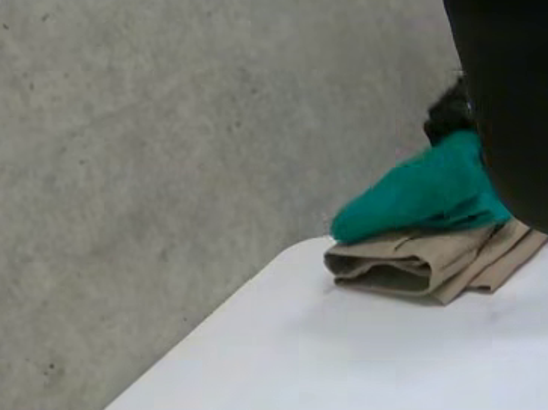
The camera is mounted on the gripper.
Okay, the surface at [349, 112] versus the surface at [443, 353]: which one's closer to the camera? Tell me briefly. Going with the surface at [443, 353].
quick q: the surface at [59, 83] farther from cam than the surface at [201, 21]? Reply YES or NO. NO
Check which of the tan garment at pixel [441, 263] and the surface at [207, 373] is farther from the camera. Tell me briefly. I think the surface at [207, 373].
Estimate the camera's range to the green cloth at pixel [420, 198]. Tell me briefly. 59.5 cm or so.
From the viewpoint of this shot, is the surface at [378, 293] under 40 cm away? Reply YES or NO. NO
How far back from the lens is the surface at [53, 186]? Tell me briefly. The surface at [53, 186] sits about 66.5 cm away.
